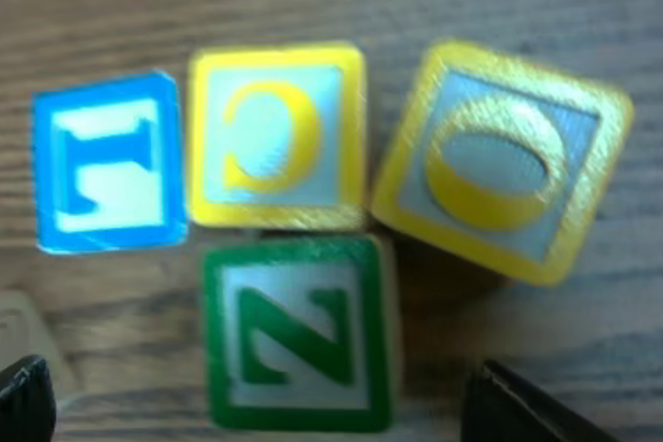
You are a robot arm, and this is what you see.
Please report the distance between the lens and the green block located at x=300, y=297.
9.1 cm.
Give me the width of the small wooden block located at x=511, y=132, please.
Just about 2.9 cm.
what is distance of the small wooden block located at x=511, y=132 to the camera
8.4 cm or so.
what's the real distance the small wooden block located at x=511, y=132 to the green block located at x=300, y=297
My estimate is 4.0 cm.
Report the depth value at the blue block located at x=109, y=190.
10.2 cm.
